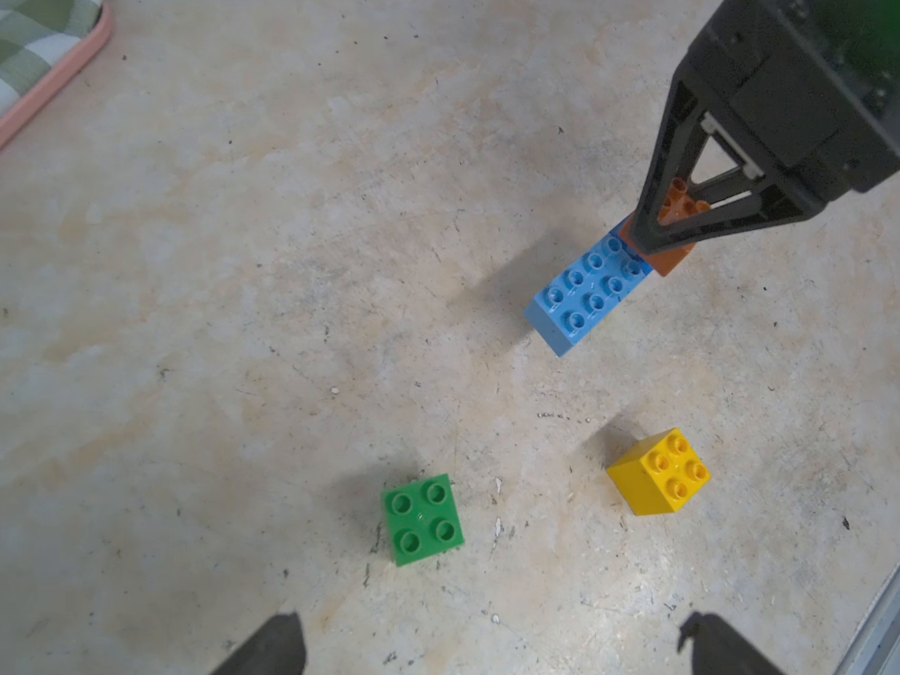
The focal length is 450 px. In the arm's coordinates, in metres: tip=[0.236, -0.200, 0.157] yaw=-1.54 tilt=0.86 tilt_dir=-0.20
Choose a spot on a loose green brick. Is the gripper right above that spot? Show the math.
Loose green brick: pixel (423, 518)
Going straight down, the gripper lands at: (410, 584)
Error right in the image ≈ 0.000 m
Error up in the image ≈ 0.027 m
Image right, in the arm's axes = (cos(yaw), sin(yaw)) = (cos(-1.54), sin(-1.54)) = (0.031, -1.000)
Image up, in the arm's axes = (-sin(yaw), cos(yaw)) = (1.000, 0.031)
Move = error right × image right + error up × image up = 0.000 × (0.031, -1.000) + 0.027 × (1.000, 0.031) = (0.027, 0.001) m
Goal = tip + move = (0.236, -0.200) + (0.027, 0.001) = (0.263, -0.199) m
Length of the move = √(0.027² + 0.001²) = 0.027 m
Lined up (within 0.02 m)? 0.027 ≥ 0.02, so no
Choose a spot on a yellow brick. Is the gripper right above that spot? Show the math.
Yellow brick: pixel (657, 471)
Going straight down, the gripper lands at: (410, 584)
Error right in the image ≈ 0.121 m
Error up in the image ≈ 0.051 m
Image right, in the arm's axes = (cos(yaw), sin(yaw)) = (cos(-1.54), sin(-1.54)) = (0.031, -1.000)
Image up, in the arm's axes = (-sin(yaw), cos(yaw)) = (1.000, 0.031)
Move = error right × image right + error up × image up = 0.121 × (0.031, -1.000) + 0.051 × (1.000, 0.031) = (0.055, -0.119) m
Goal = tip + move = (0.236, -0.200) + (0.055, -0.119) = (0.291, -0.319) m
Length of the move = √(0.055² + (-0.119)²) = 0.131 m
Lined up (within 0.02 m)? 0.131 ≥ 0.02, so no
